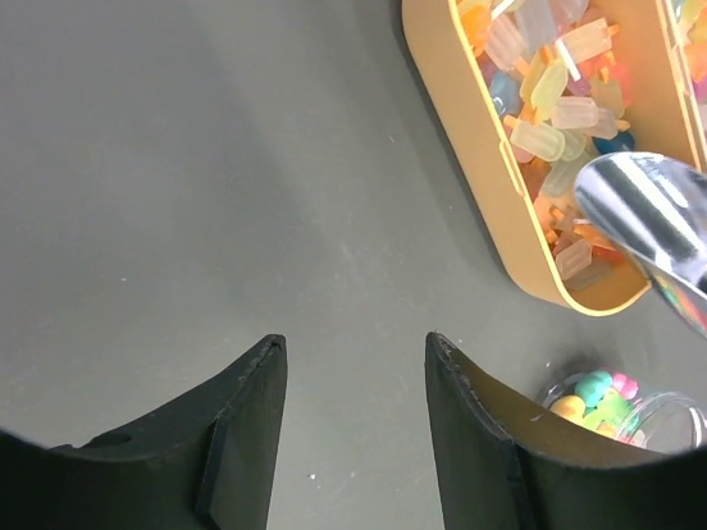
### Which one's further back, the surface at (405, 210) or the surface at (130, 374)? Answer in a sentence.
Comparing how far the surface at (405, 210) and the surface at (130, 374) are from the camera, the farther is the surface at (405, 210).

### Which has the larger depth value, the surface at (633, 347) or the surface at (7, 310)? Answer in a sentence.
Between the surface at (7, 310) and the surface at (633, 347), the one that lies farther from the camera is the surface at (633, 347).

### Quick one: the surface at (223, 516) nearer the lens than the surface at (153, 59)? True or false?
true

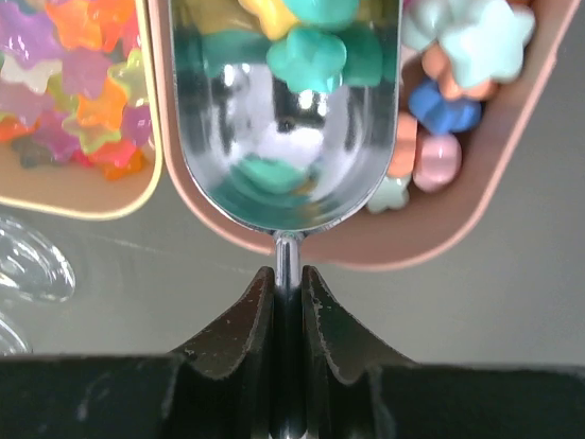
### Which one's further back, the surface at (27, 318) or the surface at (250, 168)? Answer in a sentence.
Comparing how far the surface at (27, 318) and the surface at (250, 168) are from the camera, the farther is the surface at (27, 318).

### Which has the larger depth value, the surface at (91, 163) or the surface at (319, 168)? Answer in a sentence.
Between the surface at (319, 168) and the surface at (91, 163), the one that lies farther from the camera is the surface at (91, 163).

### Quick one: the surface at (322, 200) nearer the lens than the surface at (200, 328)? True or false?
true

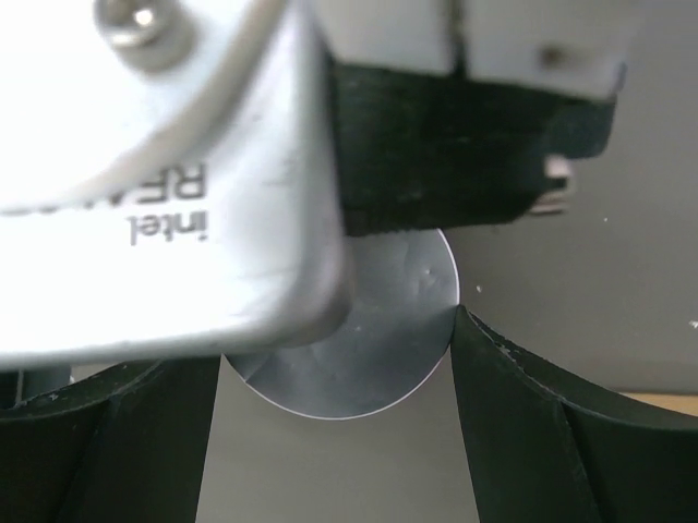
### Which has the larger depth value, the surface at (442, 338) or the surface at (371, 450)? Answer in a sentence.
Between the surface at (371, 450) and the surface at (442, 338), the one that lies farther from the camera is the surface at (371, 450).

